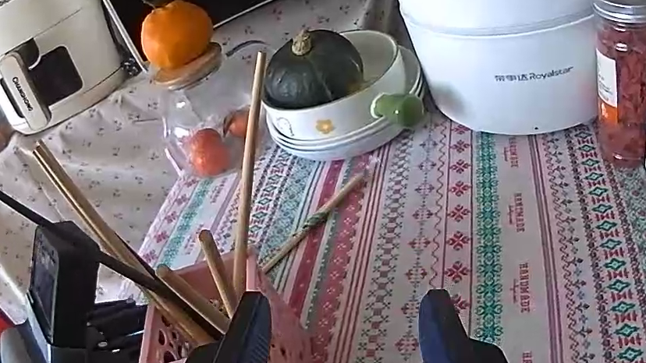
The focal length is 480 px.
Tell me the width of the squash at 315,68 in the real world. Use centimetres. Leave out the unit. 9.5
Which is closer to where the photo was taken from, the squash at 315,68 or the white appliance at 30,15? squash
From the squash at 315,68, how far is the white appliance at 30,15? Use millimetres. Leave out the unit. 444
